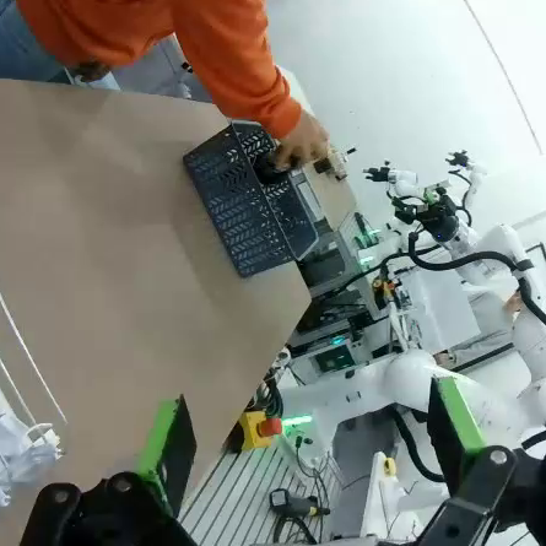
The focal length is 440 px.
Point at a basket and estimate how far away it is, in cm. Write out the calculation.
Position in the image: (264, 226)
Edge pixels: (219, 133), (283, 263)
Span in pixels = sqrt((283 - 219)^2 + (263 - 133)^2) = 145 px
Real span ≈ 28.0 cm
Depth = focal length * real span / span in pixels = 440 * 28.0 / 145 = 85.0 cm
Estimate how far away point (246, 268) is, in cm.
88.1
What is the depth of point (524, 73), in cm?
342.8
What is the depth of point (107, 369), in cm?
48.2
